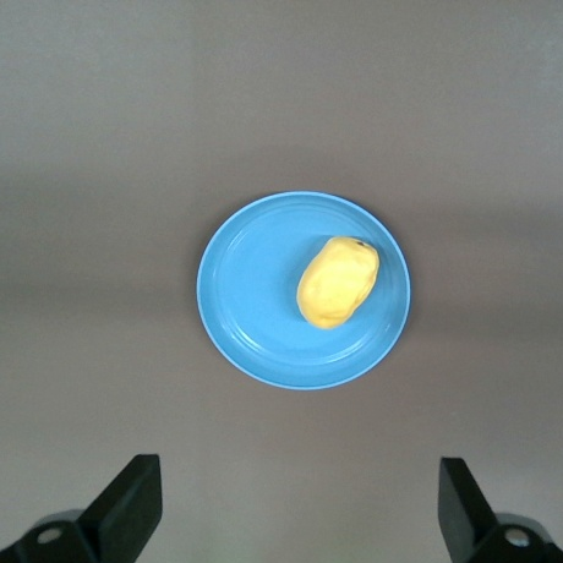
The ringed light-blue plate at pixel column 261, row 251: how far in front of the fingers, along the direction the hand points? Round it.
Roughly 0.29 metres.
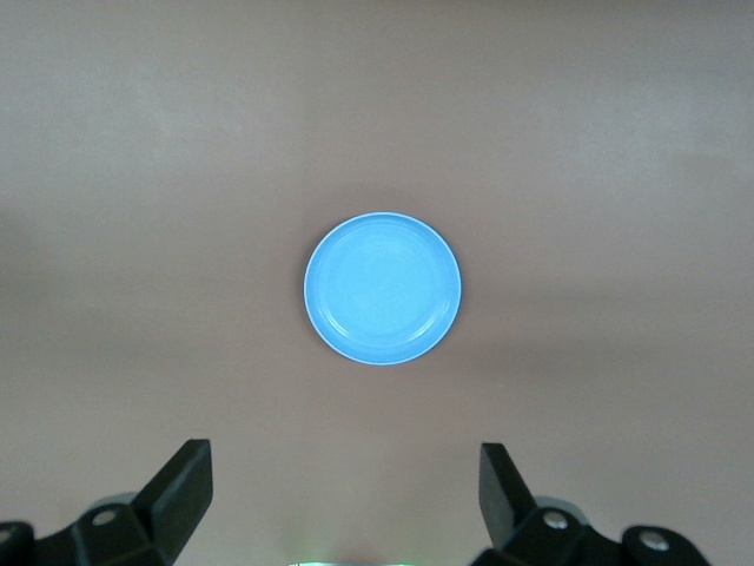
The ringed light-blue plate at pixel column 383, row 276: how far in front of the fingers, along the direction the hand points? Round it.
Roughly 0.43 metres.
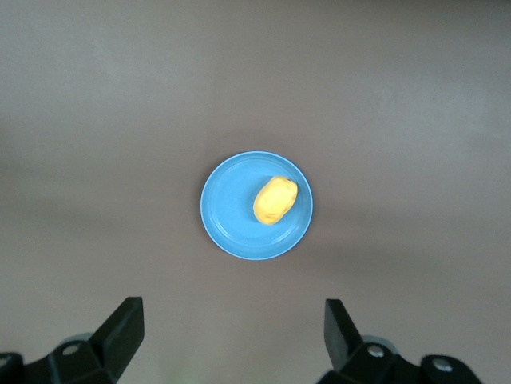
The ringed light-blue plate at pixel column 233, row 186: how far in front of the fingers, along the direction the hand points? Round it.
Roughly 0.40 metres.
